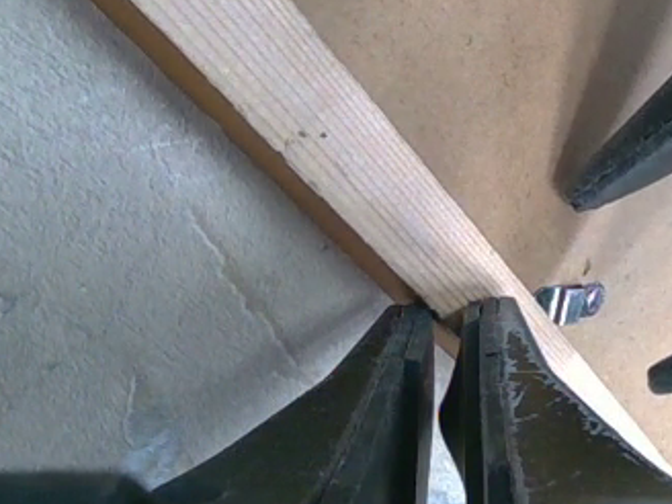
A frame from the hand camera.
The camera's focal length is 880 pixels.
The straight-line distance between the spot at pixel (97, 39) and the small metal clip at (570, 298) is 10 cm.
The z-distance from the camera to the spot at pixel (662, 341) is 20 cm.
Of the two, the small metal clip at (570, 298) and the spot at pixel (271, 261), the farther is the small metal clip at (570, 298).
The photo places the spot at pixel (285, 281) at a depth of 15 cm.
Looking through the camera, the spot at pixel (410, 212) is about 13 cm away.
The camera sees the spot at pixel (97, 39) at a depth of 12 cm.
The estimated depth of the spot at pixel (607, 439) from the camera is 8 cm.
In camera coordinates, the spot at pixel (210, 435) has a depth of 15 cm.
